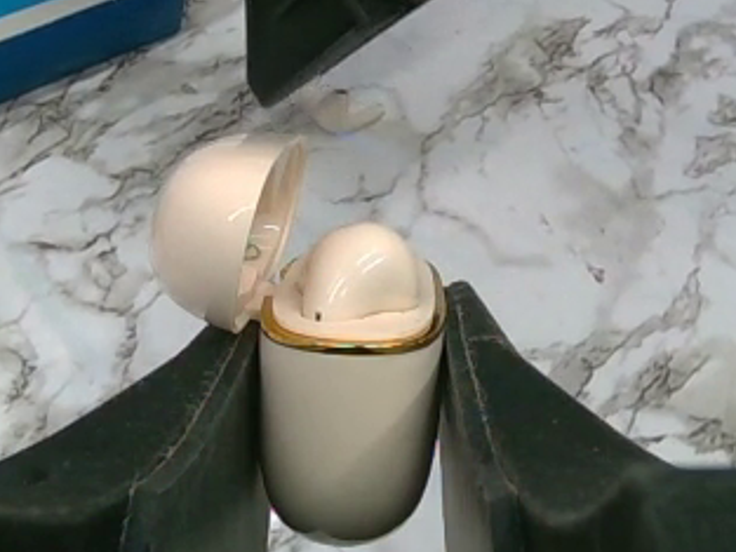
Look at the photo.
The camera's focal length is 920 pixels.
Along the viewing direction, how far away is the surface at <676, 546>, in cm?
From where the picture was taken, the surface at <676, 546> is about 3.3 centimetres away.
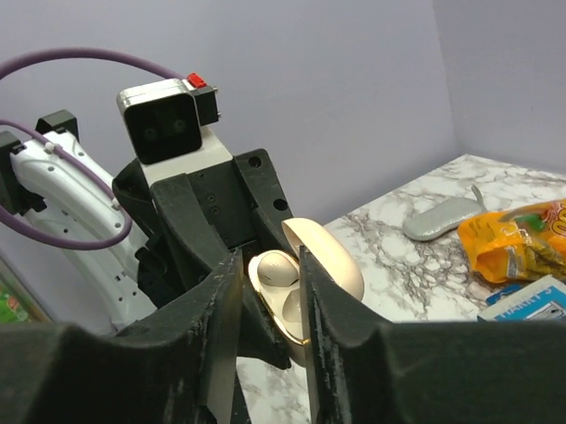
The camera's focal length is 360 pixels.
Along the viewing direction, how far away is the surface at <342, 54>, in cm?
From where the picture was taken, the surface at <342, 54> is about 78.0 centimetres away.
